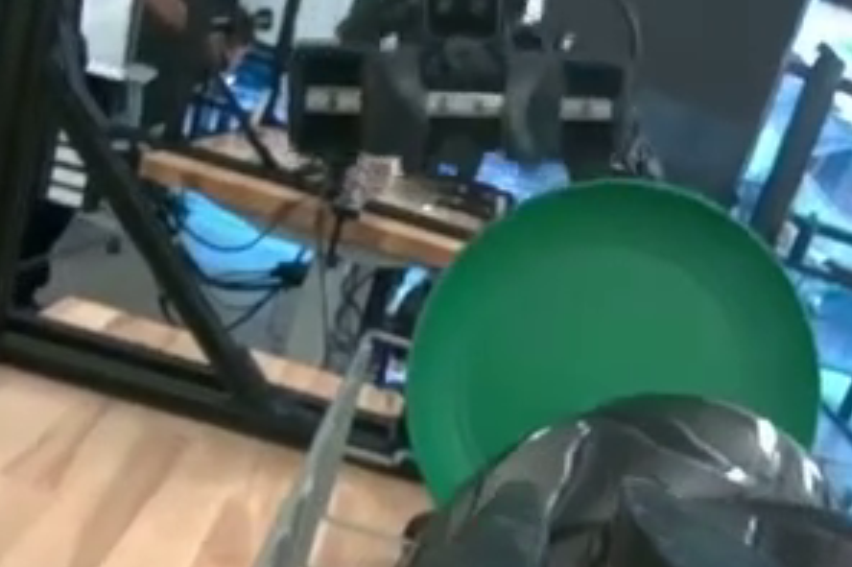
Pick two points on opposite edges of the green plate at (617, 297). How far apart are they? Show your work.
Actual size ≈ 23.0 cm
Edge pixels: (408, 358), (795, 297)
Size in pixels = √((795 − 408)² + (358 − 297)²) = 392 px
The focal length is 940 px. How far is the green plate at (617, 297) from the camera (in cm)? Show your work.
Depth = focal length × actual size / size in pixels = 940 × 23.0 / 392 = 55.2 cm
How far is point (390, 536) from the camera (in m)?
0.665
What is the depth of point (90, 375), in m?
0.723
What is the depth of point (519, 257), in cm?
56.7
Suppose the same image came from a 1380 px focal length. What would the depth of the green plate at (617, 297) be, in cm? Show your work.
Depth = focal length × actual size / size in pixels = 1380 × 23.0 / 392 = 81.0 cm
